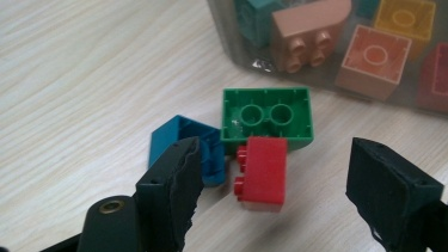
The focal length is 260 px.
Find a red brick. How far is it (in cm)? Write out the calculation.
Pixel: (261, 173)
Edge pixels: (242, 172), (286, 175)
Apparent span = sqrt((286 - 242)^2 + (175 - 172)^2) = 44 px
Physical span: about 2.0 cm
Distance = focal length * physical span / apparent span = 260 * 2.0 / 44 = 11.8 cm
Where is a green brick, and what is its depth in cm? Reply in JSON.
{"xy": [267, 112], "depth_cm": 14.9}
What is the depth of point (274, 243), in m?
0.138
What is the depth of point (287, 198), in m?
0.147
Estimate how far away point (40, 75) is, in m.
0.188
